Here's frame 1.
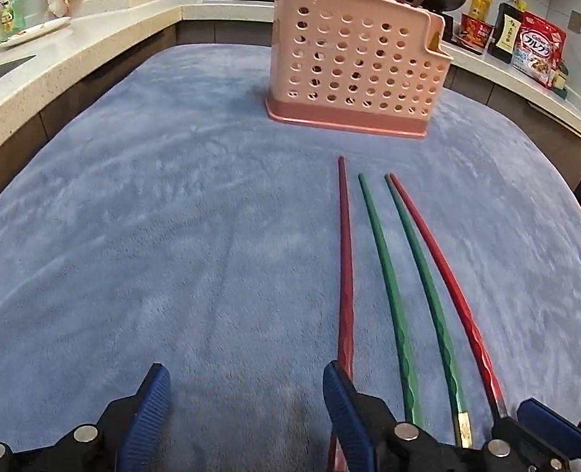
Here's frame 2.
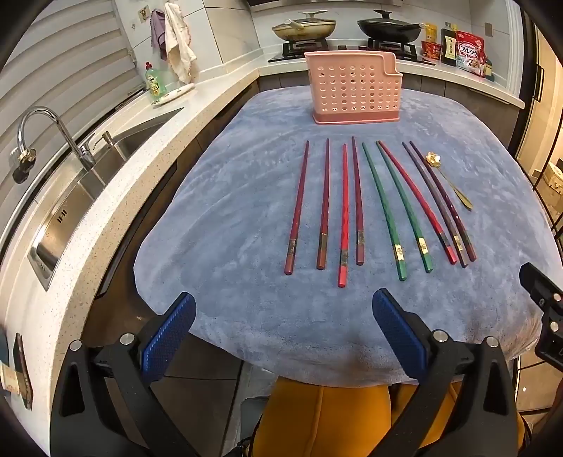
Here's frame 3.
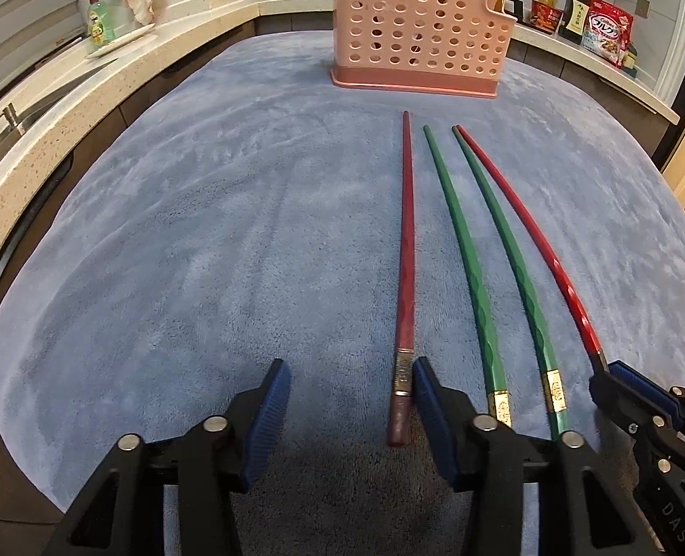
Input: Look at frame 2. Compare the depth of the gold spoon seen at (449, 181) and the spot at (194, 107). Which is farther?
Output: The spot at (194, 107).
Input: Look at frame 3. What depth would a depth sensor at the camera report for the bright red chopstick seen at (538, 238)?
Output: 16.0 centimeters.
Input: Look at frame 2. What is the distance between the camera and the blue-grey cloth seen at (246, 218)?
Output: 27.2 centimeters.
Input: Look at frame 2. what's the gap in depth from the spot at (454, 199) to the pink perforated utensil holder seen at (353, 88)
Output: 9.2 centimeters.
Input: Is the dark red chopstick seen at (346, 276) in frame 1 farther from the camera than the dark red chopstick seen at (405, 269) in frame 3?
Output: Yes.
